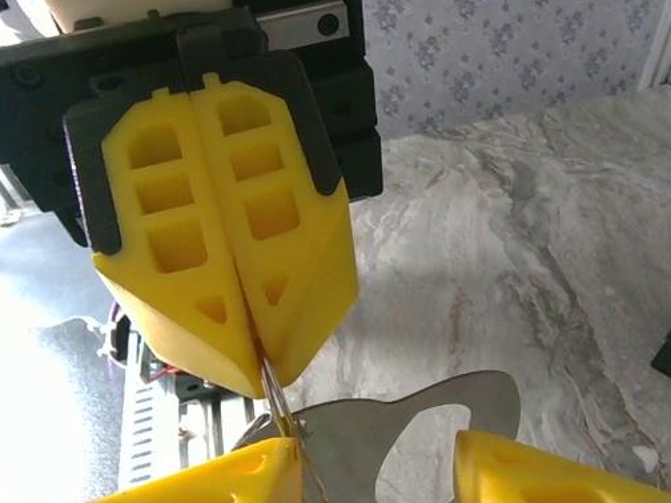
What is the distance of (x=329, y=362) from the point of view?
0.500 meters

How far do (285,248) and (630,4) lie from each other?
0.891 metres

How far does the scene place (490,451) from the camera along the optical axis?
0.264ft

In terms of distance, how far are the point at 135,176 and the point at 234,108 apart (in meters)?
0.026

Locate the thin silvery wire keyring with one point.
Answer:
(281,418)

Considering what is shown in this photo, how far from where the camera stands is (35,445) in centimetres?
47.5

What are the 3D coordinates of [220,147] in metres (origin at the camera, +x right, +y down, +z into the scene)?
(-0.023, -0.021, 0.109)

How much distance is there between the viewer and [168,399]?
49.2cm

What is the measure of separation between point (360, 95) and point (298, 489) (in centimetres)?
11.0

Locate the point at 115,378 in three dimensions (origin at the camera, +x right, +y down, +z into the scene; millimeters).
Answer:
(-214, 124, 517)

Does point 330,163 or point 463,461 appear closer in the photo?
point 463,461

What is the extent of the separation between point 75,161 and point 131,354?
47.3 centimetres

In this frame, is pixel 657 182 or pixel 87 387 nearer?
pixel 87 387

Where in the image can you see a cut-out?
(477, 402)

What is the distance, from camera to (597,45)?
80.1 cm

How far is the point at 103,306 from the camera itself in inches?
23.01

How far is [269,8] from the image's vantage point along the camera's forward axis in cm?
14.2

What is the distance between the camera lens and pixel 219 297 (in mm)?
97

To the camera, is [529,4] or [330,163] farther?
[529,4]
